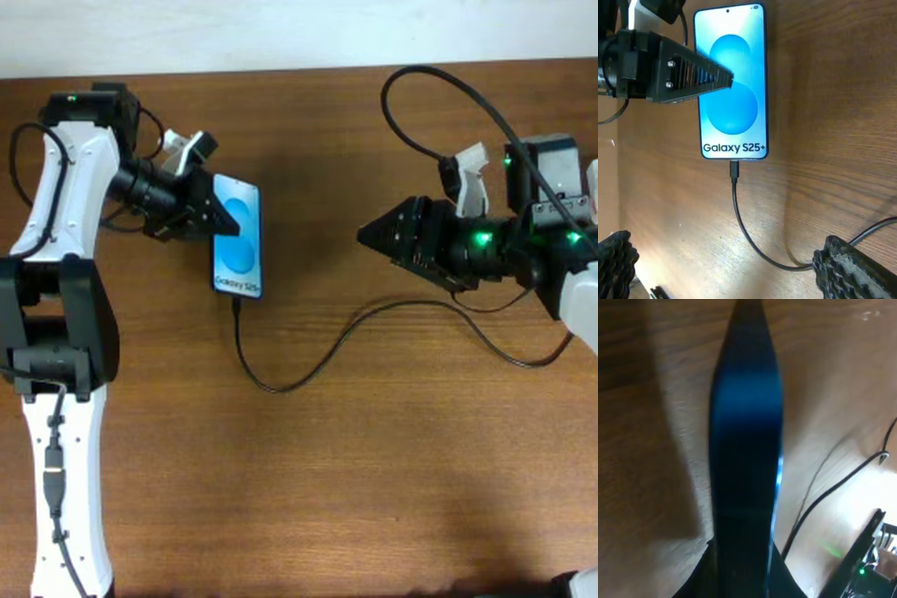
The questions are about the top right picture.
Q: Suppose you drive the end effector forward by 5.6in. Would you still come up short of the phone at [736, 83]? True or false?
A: True
